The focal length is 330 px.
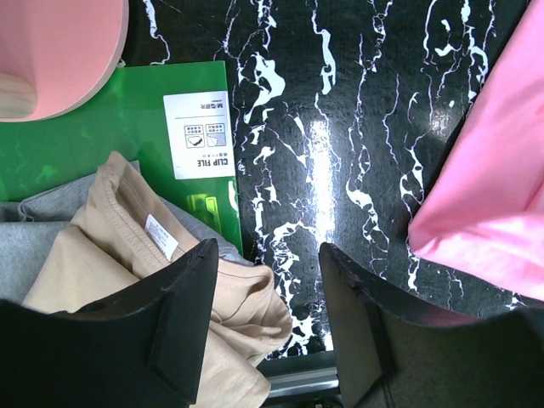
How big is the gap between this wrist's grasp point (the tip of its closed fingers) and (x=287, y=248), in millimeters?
184

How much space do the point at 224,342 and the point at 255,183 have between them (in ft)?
0.464

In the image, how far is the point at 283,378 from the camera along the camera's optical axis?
38.8cm

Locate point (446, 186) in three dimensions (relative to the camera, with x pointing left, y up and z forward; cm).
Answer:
(-17.2, 2.0, 32.6)

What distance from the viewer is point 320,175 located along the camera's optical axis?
31.4 centimetres

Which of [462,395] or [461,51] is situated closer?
[462,395]

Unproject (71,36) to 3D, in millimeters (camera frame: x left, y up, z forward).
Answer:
(143, 122, 233)

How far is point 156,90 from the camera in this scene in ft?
0.881

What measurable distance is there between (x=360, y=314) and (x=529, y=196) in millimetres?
322

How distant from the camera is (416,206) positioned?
33.5cm

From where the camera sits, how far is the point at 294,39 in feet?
0.913

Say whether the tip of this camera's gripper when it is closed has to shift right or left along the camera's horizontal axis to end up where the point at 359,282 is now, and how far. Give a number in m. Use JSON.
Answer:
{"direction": "right", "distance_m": 0.027}

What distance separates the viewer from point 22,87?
0.752ft

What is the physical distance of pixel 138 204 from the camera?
26.4 cm

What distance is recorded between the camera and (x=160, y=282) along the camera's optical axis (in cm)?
9.4

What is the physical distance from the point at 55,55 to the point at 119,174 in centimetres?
9.5

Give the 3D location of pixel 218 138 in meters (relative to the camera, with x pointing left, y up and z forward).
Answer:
(0.046, 0.057, 0.279)

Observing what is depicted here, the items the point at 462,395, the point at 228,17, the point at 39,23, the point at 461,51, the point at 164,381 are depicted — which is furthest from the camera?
the point at 461,51

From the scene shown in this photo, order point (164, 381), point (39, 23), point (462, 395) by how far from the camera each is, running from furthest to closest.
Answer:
point (39, 23) → point (164, 381) → point (462, 395)

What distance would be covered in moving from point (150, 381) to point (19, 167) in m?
0.289

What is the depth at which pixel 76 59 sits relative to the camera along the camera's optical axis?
23.8 cm

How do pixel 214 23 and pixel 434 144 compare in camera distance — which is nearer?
pixel 214 23

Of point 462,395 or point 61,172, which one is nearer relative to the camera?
point 462,395

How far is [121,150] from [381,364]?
0.893 ft

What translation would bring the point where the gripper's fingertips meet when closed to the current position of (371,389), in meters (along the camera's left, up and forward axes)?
(-0.025, -0.023, -0.072)

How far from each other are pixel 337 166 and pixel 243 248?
0.394ft

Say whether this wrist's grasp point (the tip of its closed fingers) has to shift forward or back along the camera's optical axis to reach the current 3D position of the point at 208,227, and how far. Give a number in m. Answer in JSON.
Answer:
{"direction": "forward", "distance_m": 0.127}
